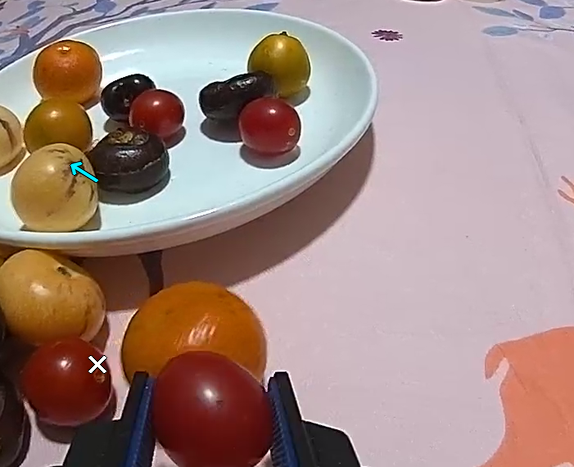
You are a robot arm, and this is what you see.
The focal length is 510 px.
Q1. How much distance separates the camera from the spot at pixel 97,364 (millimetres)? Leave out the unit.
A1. 150

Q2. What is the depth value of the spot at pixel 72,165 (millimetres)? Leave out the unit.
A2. 197

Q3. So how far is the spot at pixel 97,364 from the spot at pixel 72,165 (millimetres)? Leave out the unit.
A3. 90

